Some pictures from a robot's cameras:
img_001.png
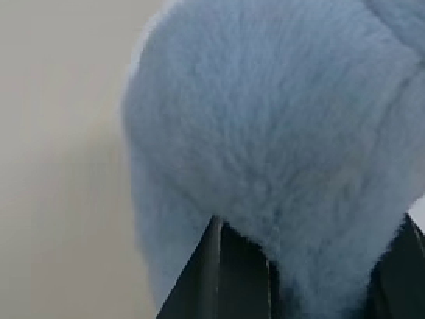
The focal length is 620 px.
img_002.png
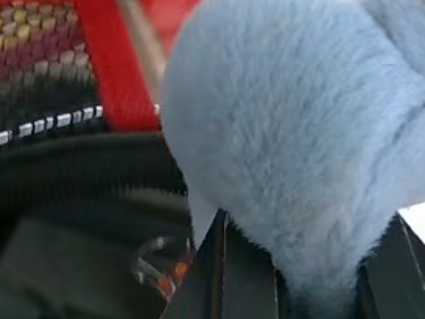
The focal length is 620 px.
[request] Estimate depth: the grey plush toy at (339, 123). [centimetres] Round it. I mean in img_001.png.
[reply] ~7 centimetres.
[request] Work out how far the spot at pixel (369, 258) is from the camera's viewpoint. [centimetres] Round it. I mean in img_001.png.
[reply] ~7 centimetres.
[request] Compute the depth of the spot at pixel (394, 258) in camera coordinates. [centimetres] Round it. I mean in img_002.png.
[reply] ~7 centimetres.
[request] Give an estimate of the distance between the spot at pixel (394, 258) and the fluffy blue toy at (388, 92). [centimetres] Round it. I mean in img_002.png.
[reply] ~2 centimetres.
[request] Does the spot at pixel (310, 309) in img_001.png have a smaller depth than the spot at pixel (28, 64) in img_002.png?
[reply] Yes.
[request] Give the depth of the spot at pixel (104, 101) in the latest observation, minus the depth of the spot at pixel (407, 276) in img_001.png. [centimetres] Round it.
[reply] 8 centimetres.
